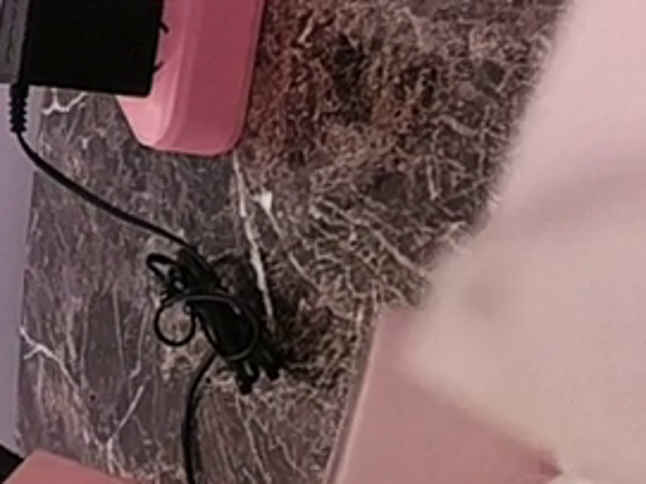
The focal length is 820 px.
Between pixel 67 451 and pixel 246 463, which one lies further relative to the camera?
pixel 67 451

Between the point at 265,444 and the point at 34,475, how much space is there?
0.528ft

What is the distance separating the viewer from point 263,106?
0.884 ft

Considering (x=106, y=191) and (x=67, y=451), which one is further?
(x=67, y=451)

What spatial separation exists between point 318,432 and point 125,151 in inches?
8.16

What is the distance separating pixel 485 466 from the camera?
90mm

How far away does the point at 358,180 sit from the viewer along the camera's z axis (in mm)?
220

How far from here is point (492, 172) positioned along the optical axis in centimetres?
17.8

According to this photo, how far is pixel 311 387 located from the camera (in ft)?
0.77

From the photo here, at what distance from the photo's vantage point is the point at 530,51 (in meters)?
0.17

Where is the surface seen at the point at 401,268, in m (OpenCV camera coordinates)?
(0.020, 0.006, 0.203)

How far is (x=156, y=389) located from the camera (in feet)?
1.12

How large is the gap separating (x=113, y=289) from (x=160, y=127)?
0.493 ft

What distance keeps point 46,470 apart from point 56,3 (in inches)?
7.03

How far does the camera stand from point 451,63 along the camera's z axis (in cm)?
19.1

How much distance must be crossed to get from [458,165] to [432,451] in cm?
10.7

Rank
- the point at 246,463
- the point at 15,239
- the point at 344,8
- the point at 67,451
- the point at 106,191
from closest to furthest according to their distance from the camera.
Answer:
the point at 344,8
the point at 246,463
the point at 106,191
the point at 67,451
the point at 15,239

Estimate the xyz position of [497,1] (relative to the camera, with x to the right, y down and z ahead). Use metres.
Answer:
(0.039, -0.055, 0.178)

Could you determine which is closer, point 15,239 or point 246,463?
point 246,463

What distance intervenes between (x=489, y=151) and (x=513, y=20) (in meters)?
0.03

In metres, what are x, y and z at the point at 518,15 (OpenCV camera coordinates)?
(0.042, -0.051, 0.173)

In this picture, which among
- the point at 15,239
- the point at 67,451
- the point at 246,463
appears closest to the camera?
the point at 246,463

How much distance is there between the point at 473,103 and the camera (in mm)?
184
